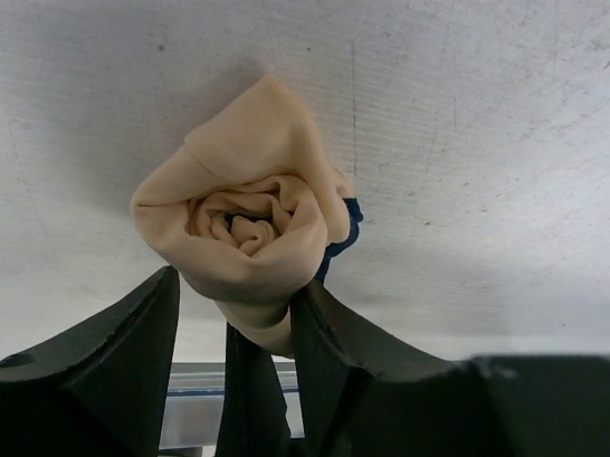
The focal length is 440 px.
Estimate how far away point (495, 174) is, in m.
0.14
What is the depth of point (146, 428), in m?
0.10
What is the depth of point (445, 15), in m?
0.09
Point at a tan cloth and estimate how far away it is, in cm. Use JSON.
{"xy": [256, 162], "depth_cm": 10.7}
